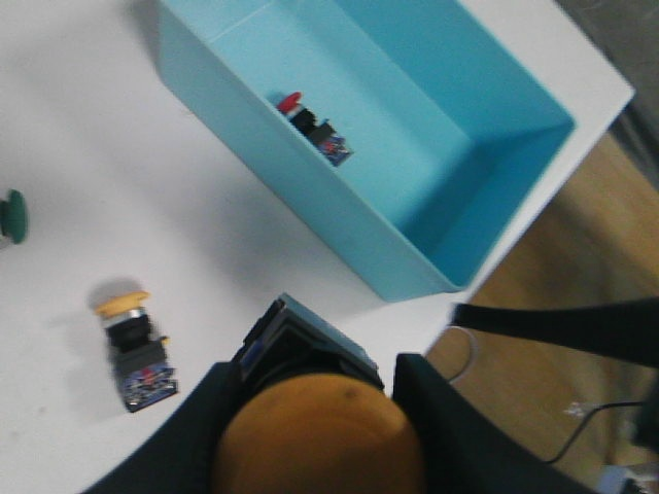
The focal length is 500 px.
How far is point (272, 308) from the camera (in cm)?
17.7
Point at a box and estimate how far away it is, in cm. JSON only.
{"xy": [454, 131], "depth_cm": 55.3}
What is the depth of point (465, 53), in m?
0.49
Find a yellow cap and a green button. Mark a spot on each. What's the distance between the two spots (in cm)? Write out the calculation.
Yellow cap: at (127, 303), depth ≈ 34.9 cm
Green button: at (12, 208), depth ≈ 34.8 cm
Difference in the image plane ≈ 10.1 cm
Depth difference = 34.9 - 34.8 = 0.1 cm
Distance = √(difference in the image plane² + depth difference²) = √(10.1² + 0.1²) = 10.1 cm
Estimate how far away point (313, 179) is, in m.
0.39
